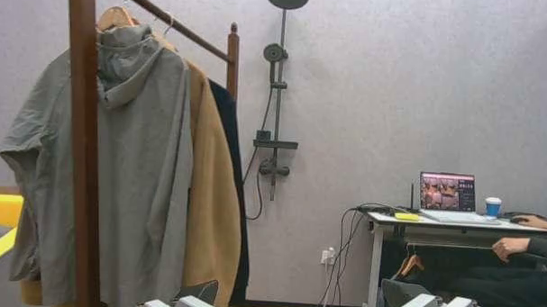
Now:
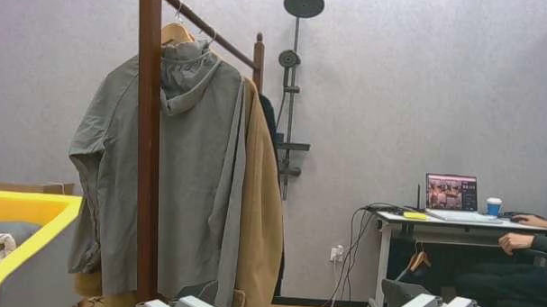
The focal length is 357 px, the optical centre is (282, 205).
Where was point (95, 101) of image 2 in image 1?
[32, 94]
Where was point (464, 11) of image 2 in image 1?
[460, 0]
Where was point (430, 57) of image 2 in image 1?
[424, 49]
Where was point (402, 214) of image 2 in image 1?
[393, 215]
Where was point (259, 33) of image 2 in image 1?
[234, 24]
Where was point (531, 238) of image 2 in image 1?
[527, 241]
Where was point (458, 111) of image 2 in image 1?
[454, 106]
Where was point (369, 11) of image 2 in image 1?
[360, 2]
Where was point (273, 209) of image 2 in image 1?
[228, 211]
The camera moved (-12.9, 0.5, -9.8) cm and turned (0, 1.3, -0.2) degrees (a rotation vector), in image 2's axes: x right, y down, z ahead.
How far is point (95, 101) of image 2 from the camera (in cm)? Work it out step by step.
In image 1: (32, 94)
Lens distortion: small
Corrected for the turn = (32, 94) rotated by (0, -1.3, 0.2) degrees = (20, 91)
Parallax in x = 20 − 95 = -75 px
Pixels from centre = 20 − 282 = -262 px
Depth = (focal length × move right − pixels from centre × move ahead) / parallax = (357 × (-12.9) − (-262) × (-9.8)) / (-75) = (-4605.3 − 2567.6) / (-75) = -7172.9 / (-75) = 95.6 cm
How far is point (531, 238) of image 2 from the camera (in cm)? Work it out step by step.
In image 1: (527, 241)
Lens distortion: small
Corrected for the turn = (527, 241) rotated by (0, -1.3, 0.2) degrees = (515, 241)
Parallax in x = 515 − 531 = -16 px
Pixels from centre = 515 − 282 = 233 px
Depth = (focal length × move right − pixels from centre × move ahead) / parallax = (357 × (-12.9) − 233 × (-9.8)) / (-16) = (-4605.3 − (-2283.4)) / (-16) = -2321.9 / (-16) = 145.1 cm
